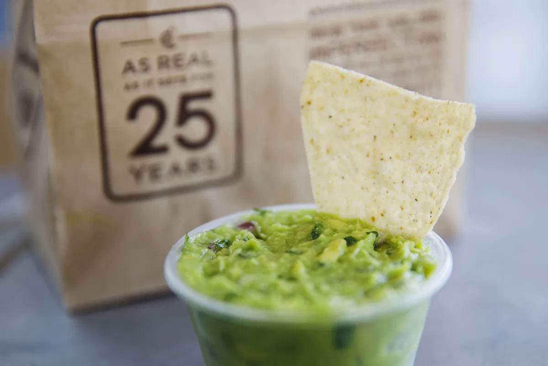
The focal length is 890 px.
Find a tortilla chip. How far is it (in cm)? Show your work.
Pixel: (381, 148)
Opposite edges: (303, 89), (446, 200)
Apparent size = √((446 − 303)² + (200 − 89)²) = 181 px
Actual size ≈ 5.1 cm
Depth = focal length × actual size / apparent size = 890 × 5.1 / 181 = 25.1 cm
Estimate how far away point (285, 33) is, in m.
0.322
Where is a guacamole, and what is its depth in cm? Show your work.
Pixel: (302, 262)
Opposite edges: (180, 260), (434, 264)
Apparent size = √((434 − 180)² + (264 − 260)²) = 254 px
Actual size ≈ 6.7 cm
Depth = focal length × actual size / apparent size = 890 × 6.7 / 254 = 23.5 cm
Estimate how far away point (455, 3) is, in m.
0.344
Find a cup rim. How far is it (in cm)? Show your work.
Pixel: (288, 315)
Opposite edges: (166, 278), (444, 282)
Apparent size = √((444 − 166)² + (282 − 278)²) = 278 px
Actual size ≈ 7.0 cm
Depth = focal length × actual size / apparent size = 890 × 7.0 / 278 = 22.4 cm
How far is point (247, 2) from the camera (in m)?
0.311
